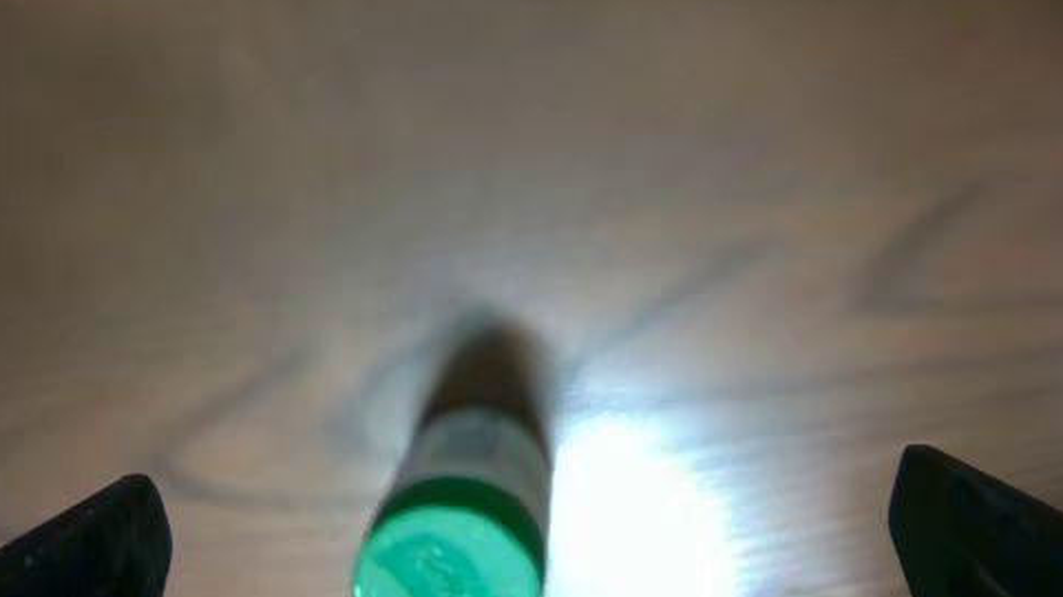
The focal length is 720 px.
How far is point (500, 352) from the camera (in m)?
0.307
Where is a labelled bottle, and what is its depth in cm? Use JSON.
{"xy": [447, 578], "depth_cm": 23.3}
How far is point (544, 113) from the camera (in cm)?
28.7
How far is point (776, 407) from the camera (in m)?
0.300
